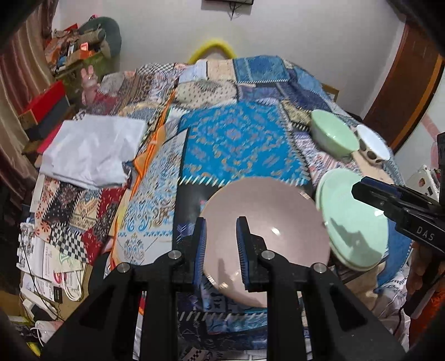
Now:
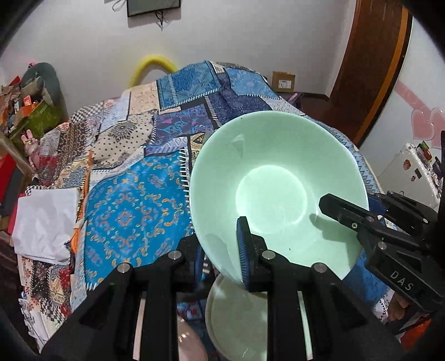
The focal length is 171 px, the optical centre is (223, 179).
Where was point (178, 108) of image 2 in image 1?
[253, 85]
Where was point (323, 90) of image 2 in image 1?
[358, 112]
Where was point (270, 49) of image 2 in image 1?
[321, 62]
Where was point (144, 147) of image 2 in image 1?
[235, 99]
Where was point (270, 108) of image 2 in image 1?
[327, 105]
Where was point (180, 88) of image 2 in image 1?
[255, 70]
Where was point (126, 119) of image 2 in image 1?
[208, 79]
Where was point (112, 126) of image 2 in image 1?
[194, 80]
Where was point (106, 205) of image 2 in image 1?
[213, 121]
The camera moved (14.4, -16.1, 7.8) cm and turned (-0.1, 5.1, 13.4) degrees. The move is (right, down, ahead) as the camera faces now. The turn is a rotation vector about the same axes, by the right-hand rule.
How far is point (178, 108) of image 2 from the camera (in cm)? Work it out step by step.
In image 1: (253, 85)
Lens distortion: too large to triangulate
Depth by eye ≈ 59.0 cm
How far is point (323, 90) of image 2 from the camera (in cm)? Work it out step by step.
In image 1: (358, 112)
Lens distortion: too large to triangulate
Depth by eye ≈ 180.1 cm
